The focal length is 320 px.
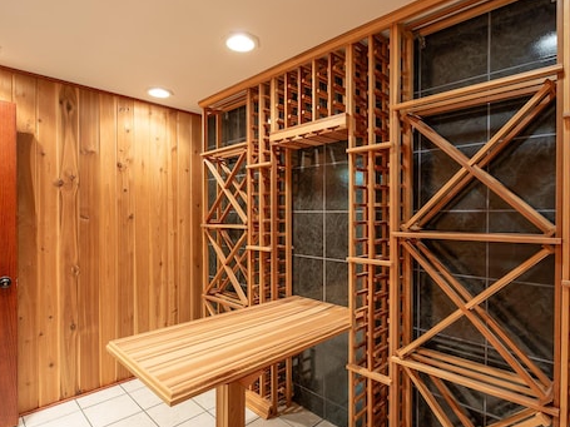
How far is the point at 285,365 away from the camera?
2.52m

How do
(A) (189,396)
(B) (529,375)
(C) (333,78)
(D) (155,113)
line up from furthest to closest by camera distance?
(D) (155,113), (C) (333,78), (B) (529,375), (A) (189,396)

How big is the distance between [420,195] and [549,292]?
74 cm

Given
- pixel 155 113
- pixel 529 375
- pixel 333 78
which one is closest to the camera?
pixel 529 375

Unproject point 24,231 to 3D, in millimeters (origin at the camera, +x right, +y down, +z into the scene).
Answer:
(-1981, 136, 2359)

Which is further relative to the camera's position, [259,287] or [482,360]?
[259,287]

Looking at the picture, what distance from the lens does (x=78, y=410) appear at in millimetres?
2428

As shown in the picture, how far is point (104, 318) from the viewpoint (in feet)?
8.96

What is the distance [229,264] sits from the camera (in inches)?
117

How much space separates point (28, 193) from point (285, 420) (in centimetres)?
260

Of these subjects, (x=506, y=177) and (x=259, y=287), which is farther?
(x=259, y=287)

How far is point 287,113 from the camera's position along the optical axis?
2.23 m

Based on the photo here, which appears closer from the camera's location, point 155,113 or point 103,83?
point 103,83

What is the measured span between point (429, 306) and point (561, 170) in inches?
36.6

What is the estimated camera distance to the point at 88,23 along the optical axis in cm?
176

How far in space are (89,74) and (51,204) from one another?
1059 millimetres

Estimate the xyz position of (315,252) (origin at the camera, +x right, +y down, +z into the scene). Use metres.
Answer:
(0.22, 0.30, 2.40)

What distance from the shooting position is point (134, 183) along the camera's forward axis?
2.94 m

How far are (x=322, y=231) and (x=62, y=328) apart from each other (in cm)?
225

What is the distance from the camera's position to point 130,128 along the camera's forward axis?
9.55 feet

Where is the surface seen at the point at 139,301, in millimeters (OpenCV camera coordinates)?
(-1379, 833, 2943)

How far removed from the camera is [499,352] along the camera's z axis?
147cm

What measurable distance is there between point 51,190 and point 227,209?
1.39m
